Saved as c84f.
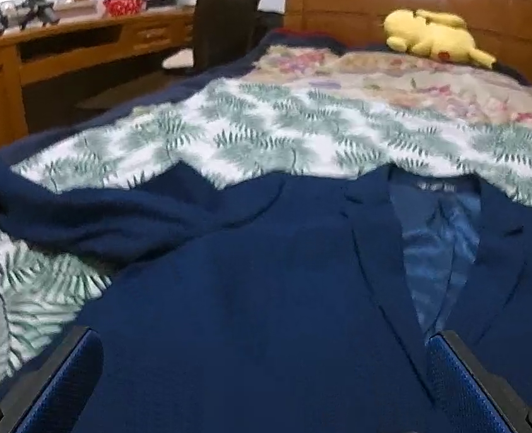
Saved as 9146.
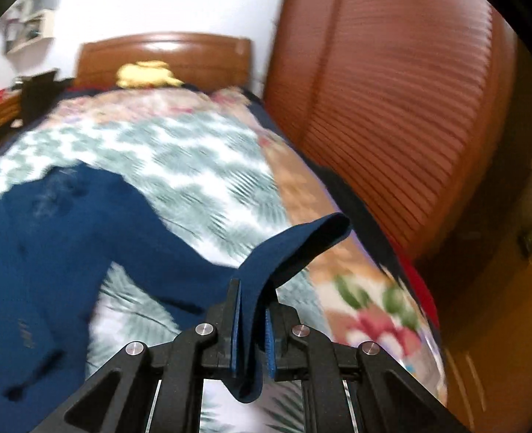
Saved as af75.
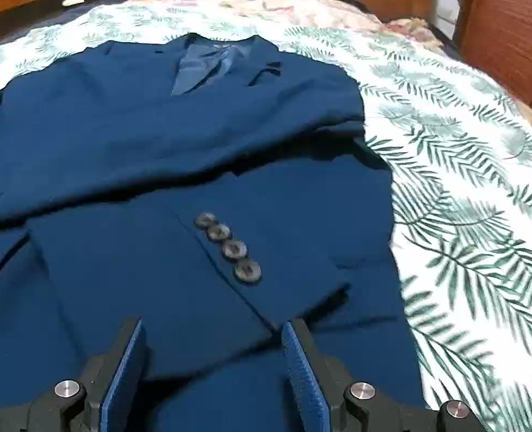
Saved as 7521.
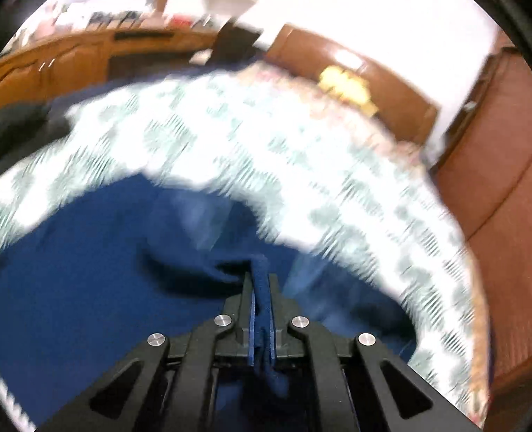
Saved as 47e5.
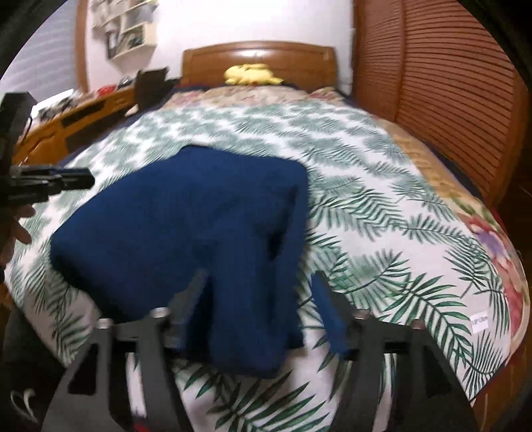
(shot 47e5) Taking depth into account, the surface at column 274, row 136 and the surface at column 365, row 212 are 367 mm apart.
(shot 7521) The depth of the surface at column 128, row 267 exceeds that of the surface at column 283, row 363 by 118 mm.
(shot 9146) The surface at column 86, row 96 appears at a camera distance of 1061 mm.
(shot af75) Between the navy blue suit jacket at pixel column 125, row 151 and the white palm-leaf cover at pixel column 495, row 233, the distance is 329 mm.
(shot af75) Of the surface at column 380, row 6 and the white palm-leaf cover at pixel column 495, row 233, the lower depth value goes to the white palm-leaf cover at pixel column 495, row 233.
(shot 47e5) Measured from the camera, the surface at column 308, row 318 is 149 mm away.
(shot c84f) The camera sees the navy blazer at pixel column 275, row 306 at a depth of 272 mm.
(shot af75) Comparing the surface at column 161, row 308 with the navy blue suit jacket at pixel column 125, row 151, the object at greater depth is the navy blue suit jacket at pixel column 125, row 151.
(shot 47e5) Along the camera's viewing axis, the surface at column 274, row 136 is 542 mm out.
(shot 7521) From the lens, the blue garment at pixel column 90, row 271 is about 159 mm away.
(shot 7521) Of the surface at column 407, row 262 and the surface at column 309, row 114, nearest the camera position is the surface at column 407, row 262.
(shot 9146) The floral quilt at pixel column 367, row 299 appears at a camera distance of 297 mm.
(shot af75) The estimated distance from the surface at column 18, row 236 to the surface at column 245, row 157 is 167 mm.
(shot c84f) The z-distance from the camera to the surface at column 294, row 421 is 193 mm.
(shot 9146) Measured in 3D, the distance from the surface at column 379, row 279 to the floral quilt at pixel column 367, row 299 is 55 mm.
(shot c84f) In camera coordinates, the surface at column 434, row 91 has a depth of 1139 mm.
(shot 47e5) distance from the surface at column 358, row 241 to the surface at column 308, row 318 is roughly 128 mm
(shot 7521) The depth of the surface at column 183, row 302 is 177 mm.
